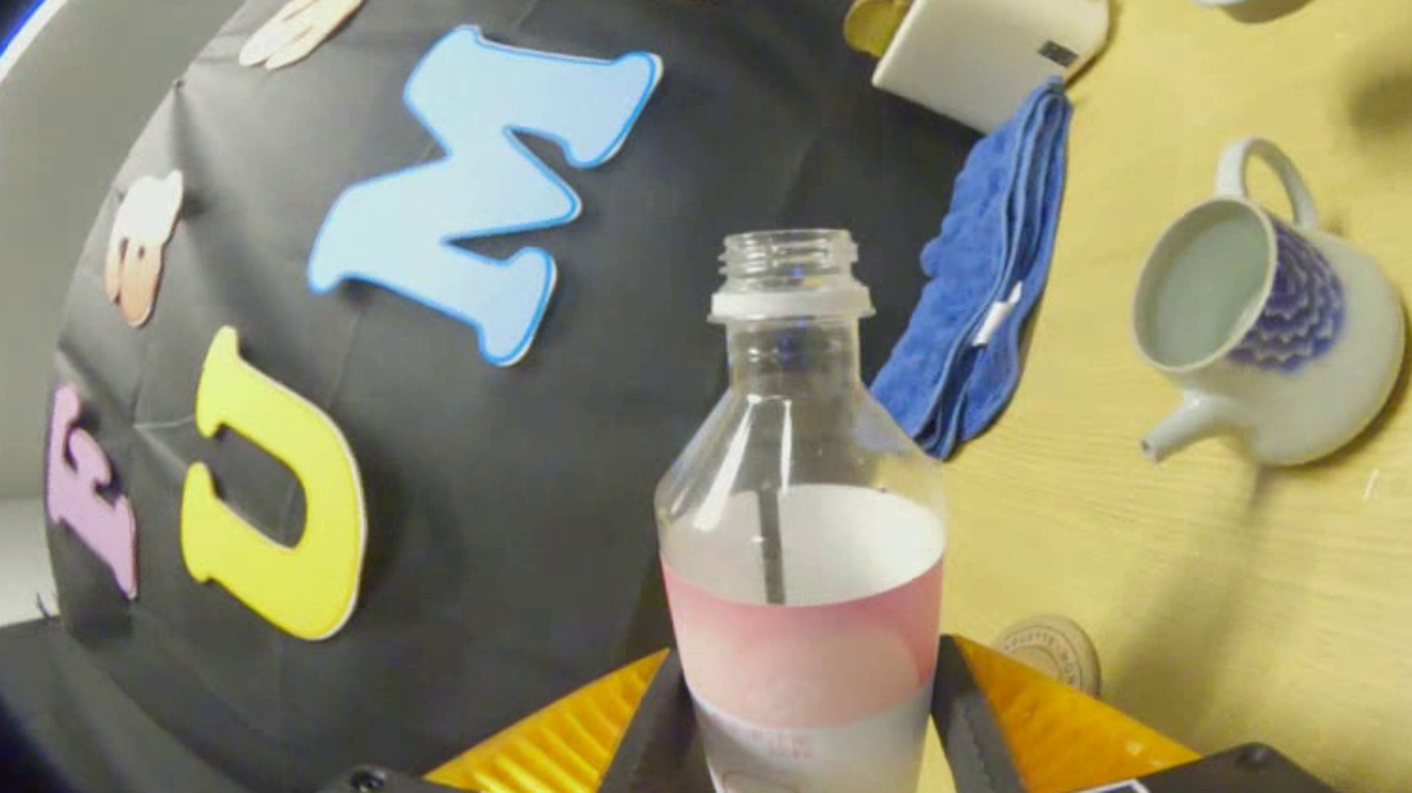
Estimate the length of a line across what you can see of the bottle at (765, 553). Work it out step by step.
Physical size ~ 5.2 cm
Opposite edges: (661, 567), (946, 531)
Apparent size = sqrt((946 - 661)**2 + (567 - 531)**2) = 287 px
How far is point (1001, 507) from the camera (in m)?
0.328
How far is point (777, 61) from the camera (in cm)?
52.8
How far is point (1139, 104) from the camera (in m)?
0.334
